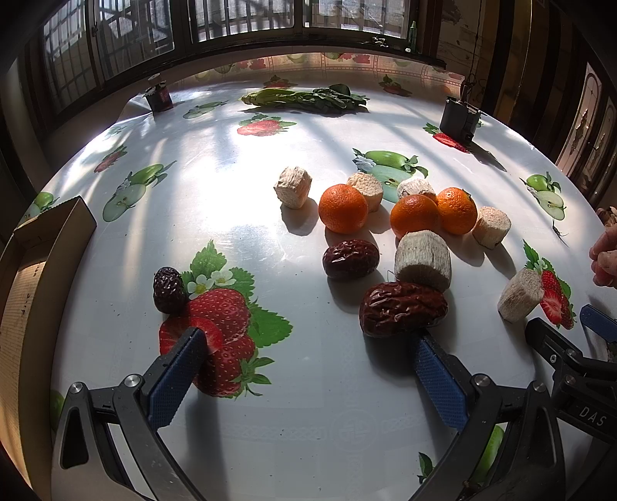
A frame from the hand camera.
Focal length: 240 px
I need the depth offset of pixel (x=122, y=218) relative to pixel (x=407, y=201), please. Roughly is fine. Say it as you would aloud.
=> four centimetres
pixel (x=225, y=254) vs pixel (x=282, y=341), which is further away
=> pixel (x=225, y=254)
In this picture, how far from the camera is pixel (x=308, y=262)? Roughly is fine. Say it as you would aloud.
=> fourteen centimetres
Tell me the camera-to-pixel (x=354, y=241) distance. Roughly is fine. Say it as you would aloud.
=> thirteen centimetres
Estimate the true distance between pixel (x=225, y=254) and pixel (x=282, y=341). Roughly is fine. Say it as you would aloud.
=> seven centimetres
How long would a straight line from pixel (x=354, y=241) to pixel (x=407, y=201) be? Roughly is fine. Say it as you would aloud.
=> four centimetres
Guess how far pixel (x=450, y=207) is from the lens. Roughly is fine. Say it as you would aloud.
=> fourteen centimetres
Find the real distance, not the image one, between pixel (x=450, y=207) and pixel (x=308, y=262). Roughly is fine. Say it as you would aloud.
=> ten centimetres
